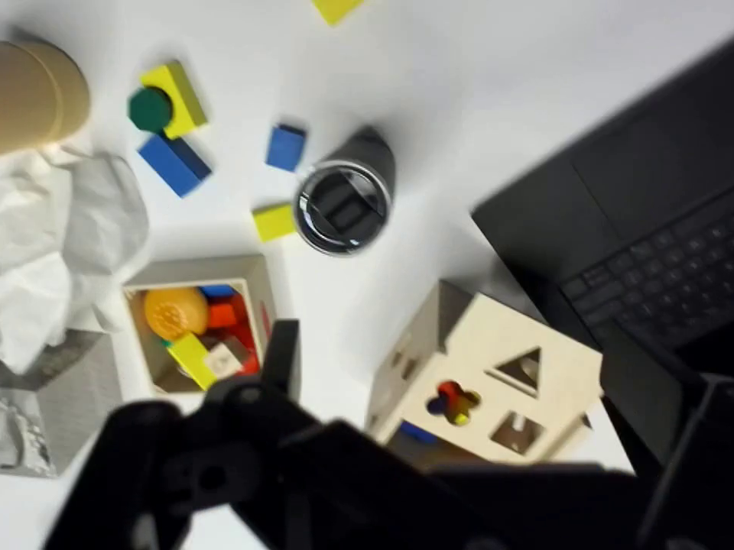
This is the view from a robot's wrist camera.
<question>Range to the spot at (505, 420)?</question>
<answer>18.6in</answer>
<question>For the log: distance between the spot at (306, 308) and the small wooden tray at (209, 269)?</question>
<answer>4.3in</answer>
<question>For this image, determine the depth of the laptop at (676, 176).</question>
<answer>19.2in</answer>
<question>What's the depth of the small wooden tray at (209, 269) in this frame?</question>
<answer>21.7in</answer>
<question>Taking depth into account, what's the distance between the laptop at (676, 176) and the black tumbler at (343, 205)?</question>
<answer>11.5in</answer>
